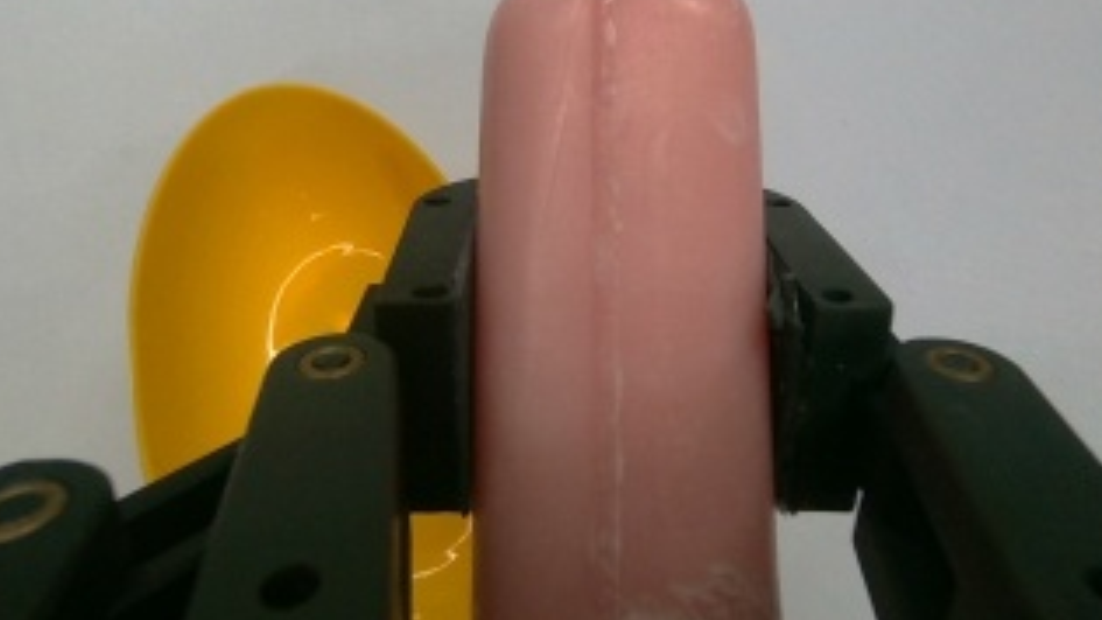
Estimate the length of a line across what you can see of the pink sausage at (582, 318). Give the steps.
Actual span ≈ 3.2 cm
Endpoints: (477, 318), (760, 318)
Span in the image = 760 - 477 = 283 px
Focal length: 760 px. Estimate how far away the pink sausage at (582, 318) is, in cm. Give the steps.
Depth = focal length · actual span / span in the image = 760 · 3.2 / 283 = 8.6 cm
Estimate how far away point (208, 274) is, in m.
0.156
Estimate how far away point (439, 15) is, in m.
0.223
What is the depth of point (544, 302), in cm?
8.3
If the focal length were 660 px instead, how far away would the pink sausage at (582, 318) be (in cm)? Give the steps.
Depth = focal length · actual span / span in the image = 660 · 3.2 / 283 = 7.5 cm
